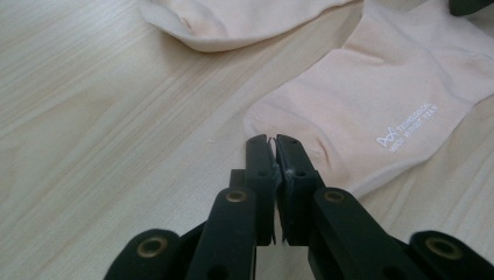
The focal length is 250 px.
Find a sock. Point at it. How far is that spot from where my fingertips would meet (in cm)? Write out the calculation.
Where the fingertips would meet: pixel (270, 154), depth ≈ 11.2 cm
Sock: pixel (373, 107), depth ≈ 14.0 cm
Forward = object depth - fingertip depth = 14.0 - 11.2 = 2.8 cm
Right of the fingertips ≈ 6.0 cm
Down from the fingertips ≈ -2.4 cm
Total distance = √(forward² + right² + down²) = √(2.8² + 6.0² + (-2.4)²) = 7.0 cm
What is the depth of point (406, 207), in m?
0.13
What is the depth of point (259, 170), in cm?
8.5
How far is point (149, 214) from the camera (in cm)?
12.4
